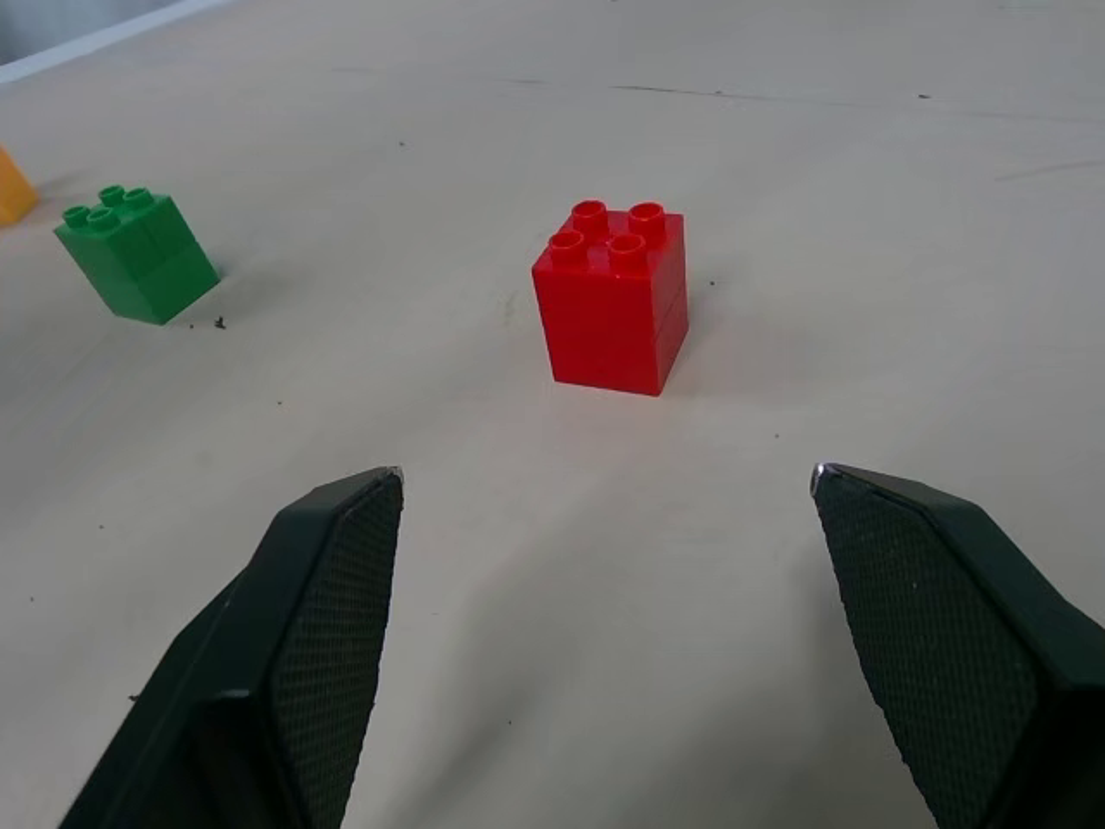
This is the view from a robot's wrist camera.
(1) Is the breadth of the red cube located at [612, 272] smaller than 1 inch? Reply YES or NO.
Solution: NO
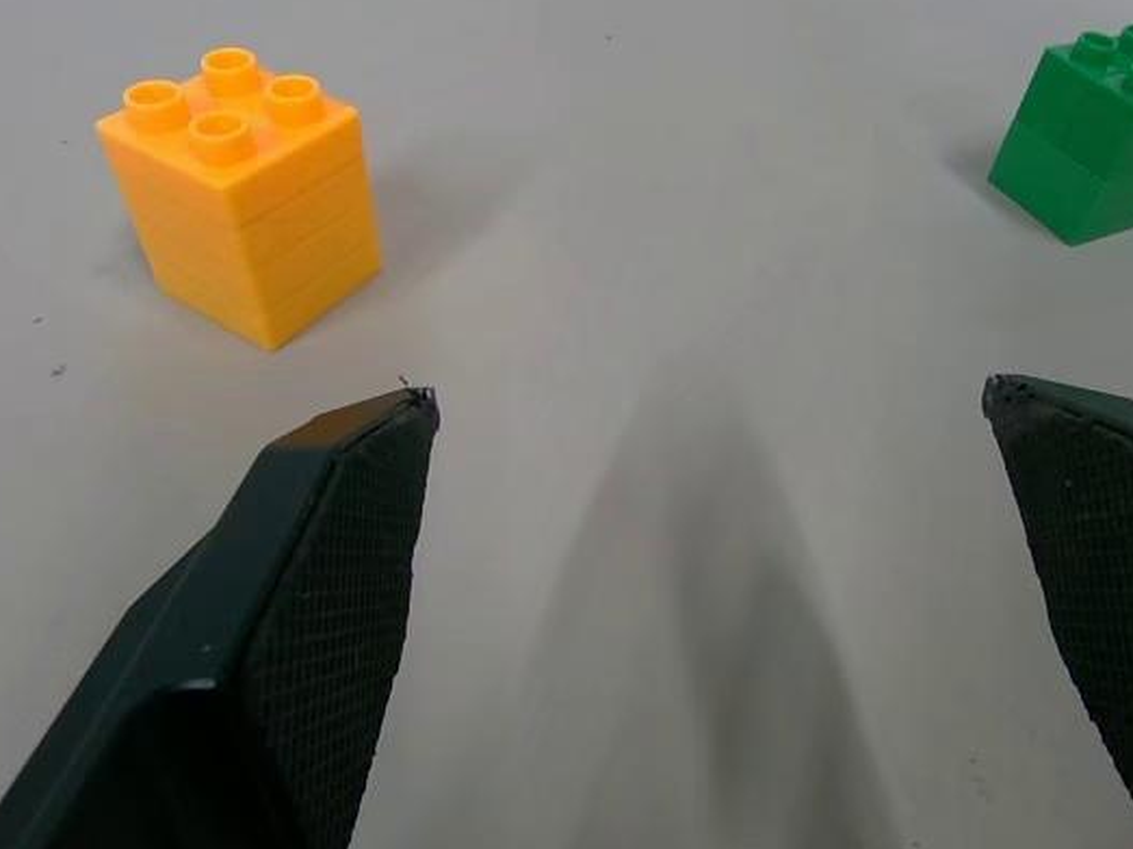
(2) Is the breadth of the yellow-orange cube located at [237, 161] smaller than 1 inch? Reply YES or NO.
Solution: NO
